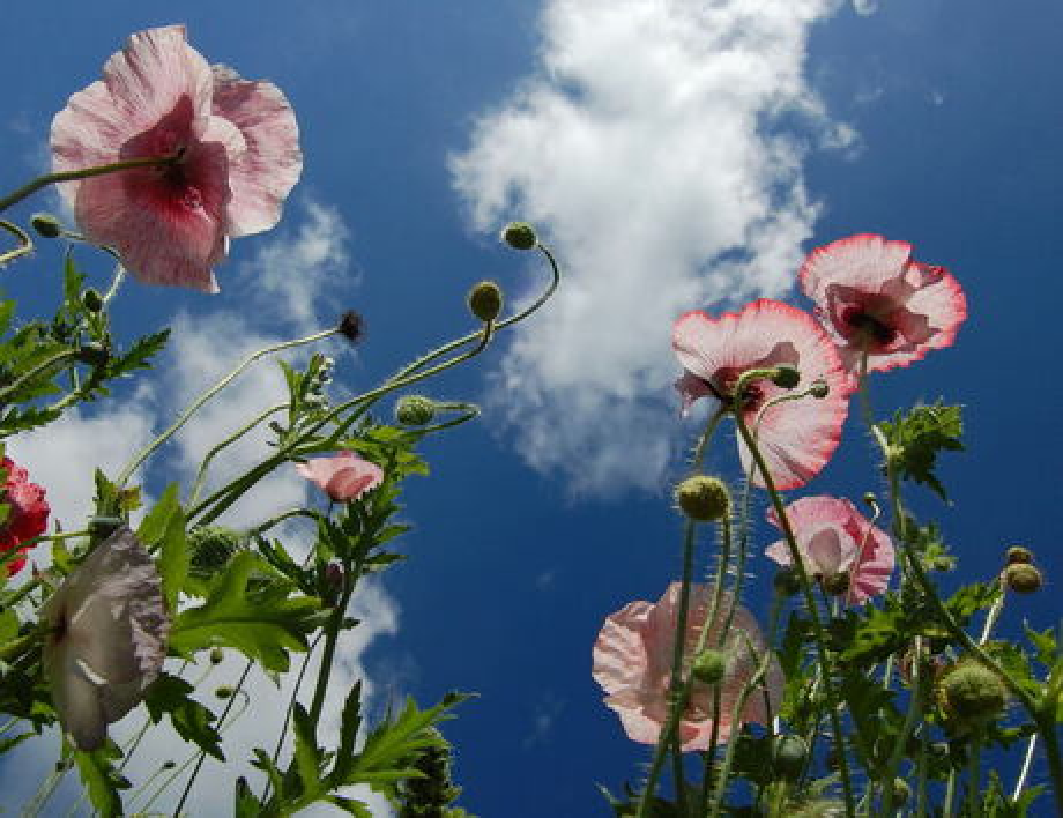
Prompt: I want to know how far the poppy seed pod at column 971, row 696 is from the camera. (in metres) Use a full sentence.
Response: Along the camera's viewing axis, the poppy seed pod at column 971, row 696 is 0.435 m out.

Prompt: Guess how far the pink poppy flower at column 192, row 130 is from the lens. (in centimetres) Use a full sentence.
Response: The distance between the lens and the pink poppy flower at column 192, row 130 is 45.3 cm.

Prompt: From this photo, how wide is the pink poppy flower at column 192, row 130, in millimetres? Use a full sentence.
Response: From the image, the width of the pink poppy flower at column 192, row 130 is estimated at 72 mm.

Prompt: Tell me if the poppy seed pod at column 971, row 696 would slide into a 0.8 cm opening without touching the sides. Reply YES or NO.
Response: NO

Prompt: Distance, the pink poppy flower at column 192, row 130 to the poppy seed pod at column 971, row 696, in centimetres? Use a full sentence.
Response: A string stretched from the pink poppy flower at column 192, row 130 to the poppy seed pod at column 971, row 696 would measure 26.6 cm.

